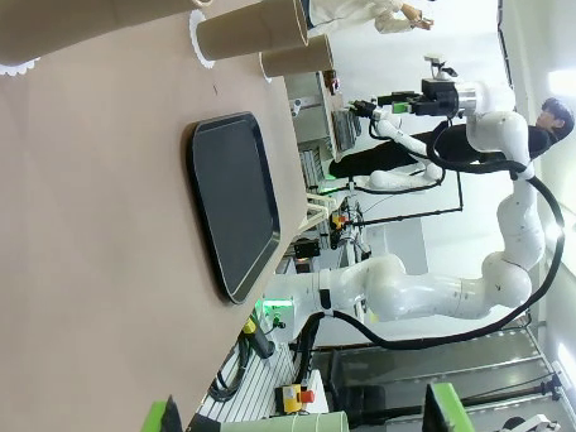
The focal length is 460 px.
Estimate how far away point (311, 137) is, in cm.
245.7
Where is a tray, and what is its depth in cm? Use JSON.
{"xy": [228, 163], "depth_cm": 74.0}
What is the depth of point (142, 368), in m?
0.395
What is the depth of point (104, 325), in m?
0.350
